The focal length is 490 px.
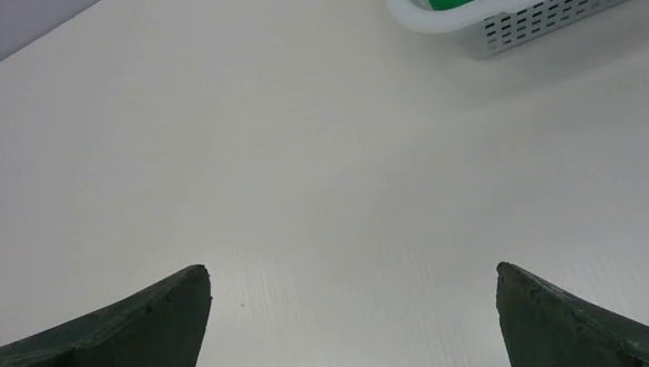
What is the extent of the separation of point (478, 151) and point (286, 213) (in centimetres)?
16.2

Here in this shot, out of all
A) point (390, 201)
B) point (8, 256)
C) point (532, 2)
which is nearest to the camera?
point (532, 2)

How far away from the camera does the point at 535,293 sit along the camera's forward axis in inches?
4.37

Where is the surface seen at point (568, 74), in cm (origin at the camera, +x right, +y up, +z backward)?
(17.6, 7.9, -33.8)

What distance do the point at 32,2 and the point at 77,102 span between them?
5.79 inches

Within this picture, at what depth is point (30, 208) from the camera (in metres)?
0.550

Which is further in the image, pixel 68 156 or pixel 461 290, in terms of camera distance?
pixel 68 156

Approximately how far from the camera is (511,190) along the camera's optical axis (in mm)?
329

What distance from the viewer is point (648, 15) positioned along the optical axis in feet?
1.068

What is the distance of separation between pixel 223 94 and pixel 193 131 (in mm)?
46

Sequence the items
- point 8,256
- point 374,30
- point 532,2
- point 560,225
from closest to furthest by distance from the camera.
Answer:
point 532,2
point 560,225
point 374,30
point 8,256

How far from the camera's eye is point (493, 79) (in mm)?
361

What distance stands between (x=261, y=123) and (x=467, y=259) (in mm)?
222

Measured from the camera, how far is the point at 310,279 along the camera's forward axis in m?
0.374

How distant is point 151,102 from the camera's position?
0.520 m

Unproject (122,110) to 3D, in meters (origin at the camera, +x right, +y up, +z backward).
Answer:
(-0.216, 0.078, -0.535)

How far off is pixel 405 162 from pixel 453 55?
0.096 meters

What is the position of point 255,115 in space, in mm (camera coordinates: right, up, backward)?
(-62, 62, -452)

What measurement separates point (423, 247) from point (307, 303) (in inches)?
3.90

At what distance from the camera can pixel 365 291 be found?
0.352 meters

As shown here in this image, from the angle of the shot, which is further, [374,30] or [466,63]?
[374,30]

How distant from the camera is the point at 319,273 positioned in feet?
1.222

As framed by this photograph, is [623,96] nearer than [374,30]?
Yes
